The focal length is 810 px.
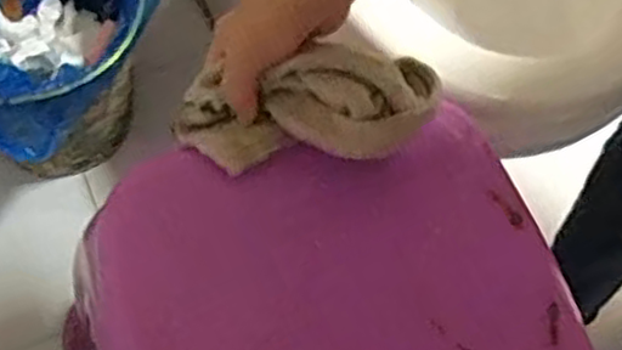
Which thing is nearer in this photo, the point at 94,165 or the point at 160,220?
the point at 160,220

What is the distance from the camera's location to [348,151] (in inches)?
20.03

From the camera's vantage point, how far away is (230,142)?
519mm

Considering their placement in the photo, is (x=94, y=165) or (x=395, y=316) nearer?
(x=395, y=316)

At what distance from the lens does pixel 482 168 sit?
0.542m

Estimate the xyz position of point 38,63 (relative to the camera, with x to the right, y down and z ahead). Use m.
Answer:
(-0.297, -0.122, 0.869)

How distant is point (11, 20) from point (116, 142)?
188 mm

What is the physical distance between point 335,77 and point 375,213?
0.101m

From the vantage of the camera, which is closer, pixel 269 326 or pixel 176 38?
pixel 269 326

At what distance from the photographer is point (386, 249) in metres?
0.547

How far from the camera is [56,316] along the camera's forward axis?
963 mm

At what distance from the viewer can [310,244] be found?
21.72 inches

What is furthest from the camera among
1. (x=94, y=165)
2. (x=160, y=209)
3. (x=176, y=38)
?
(x=176, y=38)

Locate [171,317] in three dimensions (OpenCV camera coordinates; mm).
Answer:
(-98, 101, 567)

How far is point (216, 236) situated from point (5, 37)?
510 millimetres

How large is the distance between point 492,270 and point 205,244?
192 millimetres

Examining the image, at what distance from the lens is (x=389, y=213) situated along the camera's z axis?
1.797 ft

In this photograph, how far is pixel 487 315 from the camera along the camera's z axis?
20.82 inches

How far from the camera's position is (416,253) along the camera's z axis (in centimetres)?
54.2

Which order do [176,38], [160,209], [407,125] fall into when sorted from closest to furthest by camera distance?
[407,125]
[160,209]
[176,38]

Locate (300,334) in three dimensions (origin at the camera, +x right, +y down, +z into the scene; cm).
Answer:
(-0.7, 10.8, 54.8)

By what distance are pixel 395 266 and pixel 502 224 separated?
7.4 centimetres

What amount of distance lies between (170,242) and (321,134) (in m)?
0.137
